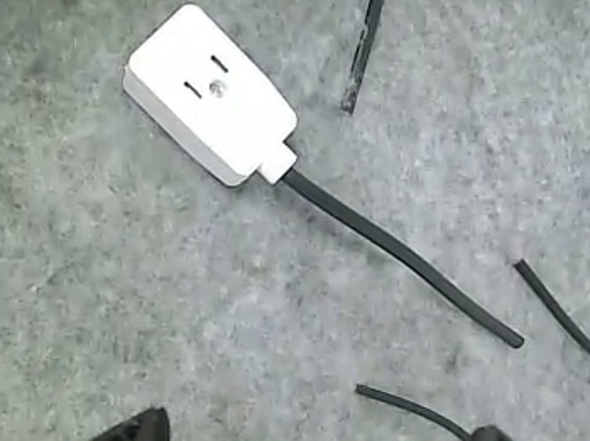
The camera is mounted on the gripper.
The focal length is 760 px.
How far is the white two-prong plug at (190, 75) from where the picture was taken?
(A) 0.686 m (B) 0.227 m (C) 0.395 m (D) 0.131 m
B
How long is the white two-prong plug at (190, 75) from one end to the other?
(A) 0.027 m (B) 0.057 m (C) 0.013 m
B
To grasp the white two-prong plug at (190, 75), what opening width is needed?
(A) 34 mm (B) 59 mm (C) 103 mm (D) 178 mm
A
